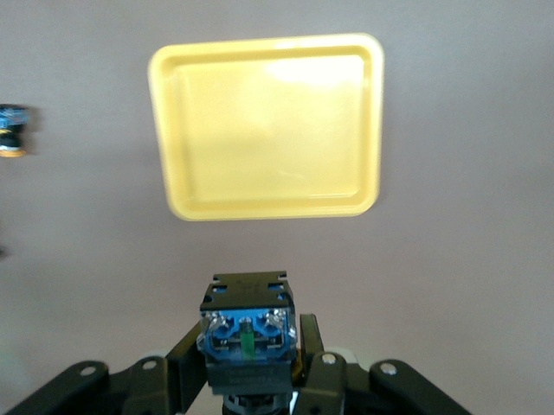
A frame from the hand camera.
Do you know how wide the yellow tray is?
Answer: 13.1 inches
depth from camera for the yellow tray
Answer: 20.5 inches
